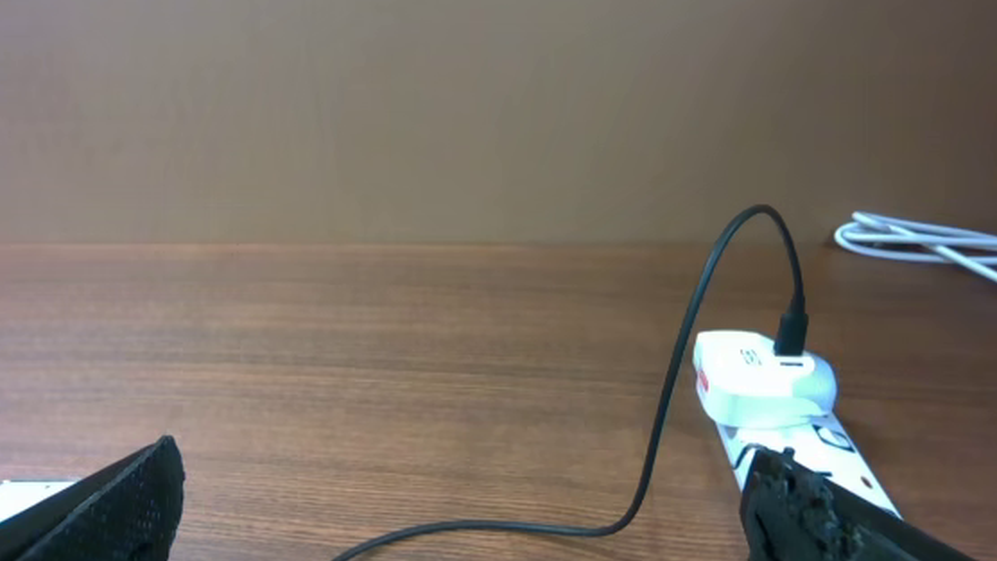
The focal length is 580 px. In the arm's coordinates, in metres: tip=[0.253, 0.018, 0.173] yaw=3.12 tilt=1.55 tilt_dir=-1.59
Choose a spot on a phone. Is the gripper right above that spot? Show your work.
Phone: pixel (13, 495)
Spot straight below the gripper: below the image
Offset right in the image ≈ -0.273 m
Offset up in the image ≈ 0.171 m
Image right, in the arm's axes = (cos(yaw), sin(yaw)) = (cos(3.12), sin(3.12)) = (-1.000, 0.022)
Image up, in the arm's axes = (-sin(yaw), cos(yaw)) = (-0.022, -1.000)
Move = offset right × image right + offset up × image up = -0.273 × (-1.000, 0.022) + 0.171 × (-0.022, -1.000) = (0.269, -0.177) m
New position = tip + move = (0.253, 0.018) + (0.269, -0.177) = (0.522, -0.159) m
Distance to move = √(0.269² + (-0.177)²) = 0.322 m
Lined up (within 0.02 m)? 0.322 ≥ 0.02, so no
